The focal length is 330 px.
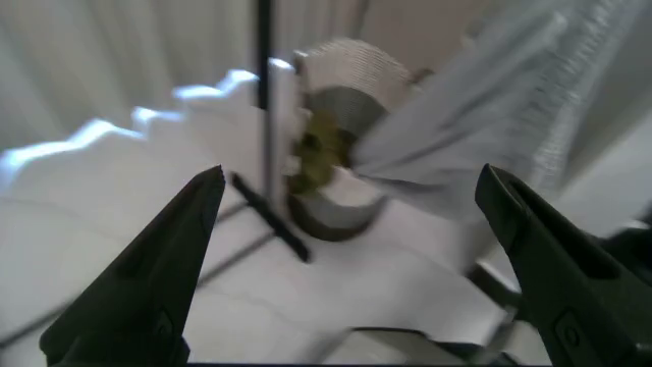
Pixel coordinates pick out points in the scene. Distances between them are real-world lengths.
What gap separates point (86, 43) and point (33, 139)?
14.79 inches

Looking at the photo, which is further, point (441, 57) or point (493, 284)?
point (441, 57)

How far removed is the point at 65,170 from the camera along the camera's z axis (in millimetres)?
1071

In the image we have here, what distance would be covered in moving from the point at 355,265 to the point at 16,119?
1.116 m

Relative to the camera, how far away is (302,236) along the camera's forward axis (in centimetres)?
103.6

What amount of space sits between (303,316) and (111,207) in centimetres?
67.7

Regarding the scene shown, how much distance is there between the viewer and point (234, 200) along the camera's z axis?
1092mm

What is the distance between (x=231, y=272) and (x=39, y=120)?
2.565ft

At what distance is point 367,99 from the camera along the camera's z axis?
104.8 cm

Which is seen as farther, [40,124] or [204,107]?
[204,107]

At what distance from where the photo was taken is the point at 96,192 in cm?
104.2

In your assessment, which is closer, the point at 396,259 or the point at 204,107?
the point at 396,259

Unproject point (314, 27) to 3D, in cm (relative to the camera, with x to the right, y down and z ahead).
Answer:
(-5.1, -76.3, 158.9)

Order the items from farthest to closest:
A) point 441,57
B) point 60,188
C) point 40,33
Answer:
1. point 441,57
2. point 60,188
3. point 40,33

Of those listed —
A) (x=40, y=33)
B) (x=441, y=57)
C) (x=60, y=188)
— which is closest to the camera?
(x=40, y=33)

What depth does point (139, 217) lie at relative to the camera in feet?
3.307

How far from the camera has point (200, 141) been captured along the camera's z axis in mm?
1243

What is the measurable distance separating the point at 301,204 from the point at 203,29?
2.564 ft

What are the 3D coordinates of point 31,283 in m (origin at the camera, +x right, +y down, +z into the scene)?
(-0.761, 0.255, 0.846)

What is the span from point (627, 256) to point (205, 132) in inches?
48.93

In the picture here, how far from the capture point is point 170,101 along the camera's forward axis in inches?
49.18

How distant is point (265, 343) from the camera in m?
0.838

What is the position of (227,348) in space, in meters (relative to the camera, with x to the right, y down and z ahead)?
(-0.241, 0.405, 0.817)
